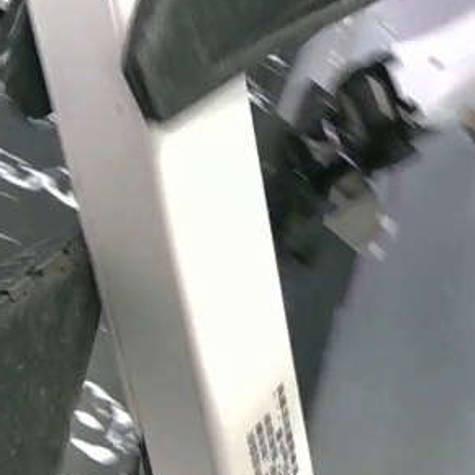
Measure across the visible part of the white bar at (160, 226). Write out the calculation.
Real size: about 3.4 cm
Opposite edges: (89, 244), (264, 202)
Size in pixels = sqrt((264 - 89)^2 + (244 - 202)^2) = 180 px
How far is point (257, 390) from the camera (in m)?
0.143
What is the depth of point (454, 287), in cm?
75.1
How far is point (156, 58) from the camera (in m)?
0.107
